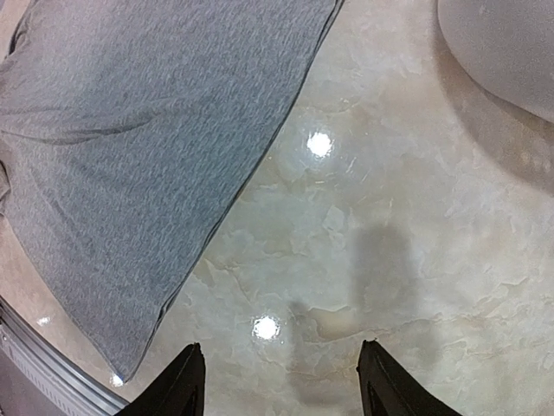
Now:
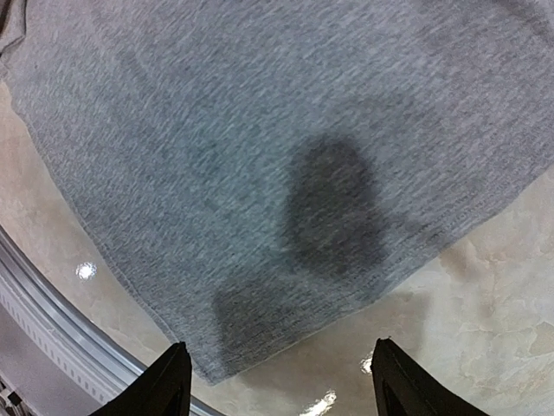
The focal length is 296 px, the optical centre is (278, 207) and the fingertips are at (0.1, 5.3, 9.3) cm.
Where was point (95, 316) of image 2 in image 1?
[70, 354]
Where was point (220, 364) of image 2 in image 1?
[124, 365]
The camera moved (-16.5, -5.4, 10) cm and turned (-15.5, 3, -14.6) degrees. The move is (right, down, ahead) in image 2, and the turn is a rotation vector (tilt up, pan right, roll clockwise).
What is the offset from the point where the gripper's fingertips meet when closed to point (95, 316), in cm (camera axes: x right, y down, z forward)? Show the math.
In image 1: (70, 354)
Lens distortion: too large to triangulate
Depth ≈ 19.9 cm
Right of the camera ≈ -15.0 cm
Down from the camera ≈ 9.0 cm
Offset = (right, down, depth) − fingertips = (-15.0, 9.0, 19.9) − (0.1, 5.3, 9.3) = (-15.1, 3.7, 10.6) cm
Between the fingers? no
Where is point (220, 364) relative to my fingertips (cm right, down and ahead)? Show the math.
In image 1: (124, 365)
Lens distortion: too large to triangulate
Depth ≈ 17.7 cm
Right of the camera ≈ -3.9 cm
Down from the camera ≈ 10.6 cm
Offset = (right, down, depth) − fingertips = (-3.9, 10.6, 17.7) − (0.1, 5.3, 9.3) = (-4.0, 5.3, 8.4) cm
Between the fingers? no
